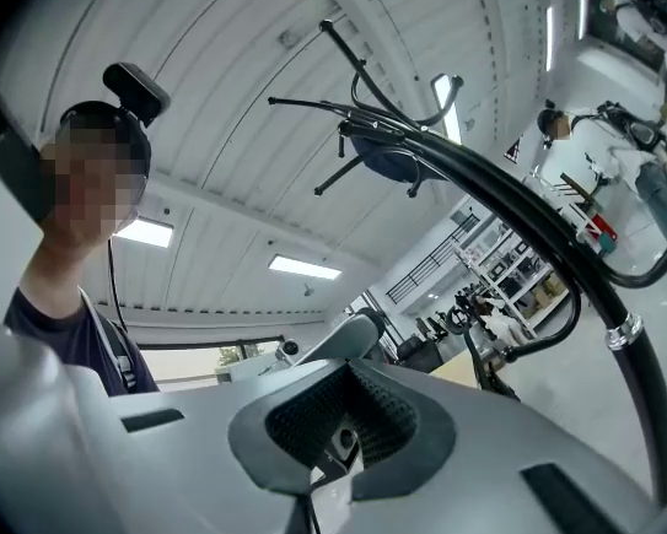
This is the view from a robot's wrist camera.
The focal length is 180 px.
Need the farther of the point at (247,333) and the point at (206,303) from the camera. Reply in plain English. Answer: Of the point at (247,333) and the point at (206,303), the more remote from the camera is the point at (247,333).
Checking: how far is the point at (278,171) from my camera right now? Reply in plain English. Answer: The z-distance from the camera to the point at (278,171) is 5.2 ft.
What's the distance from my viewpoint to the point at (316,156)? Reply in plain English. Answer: The range from the camera to the point at (316,156) is 5.3 ft.
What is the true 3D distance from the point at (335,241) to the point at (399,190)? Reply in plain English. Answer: The estimated distance from the point at (399,190) to the point at (335,241) is 3.9 ft.
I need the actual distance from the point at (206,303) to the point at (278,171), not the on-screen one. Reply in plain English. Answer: The segment joining the point at (206,303) and the point at (278,171) has a length of 6.5 ft.
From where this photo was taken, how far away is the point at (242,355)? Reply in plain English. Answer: The camera sees the point at (242,355) at a depth of 9.0 ft.
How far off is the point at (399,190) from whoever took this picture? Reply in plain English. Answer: The camera sees the point at (399,190) at a depth of 8.1 ft.
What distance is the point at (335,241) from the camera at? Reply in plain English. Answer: From the lens, the point at (335,241) is about 8.7 ft away.
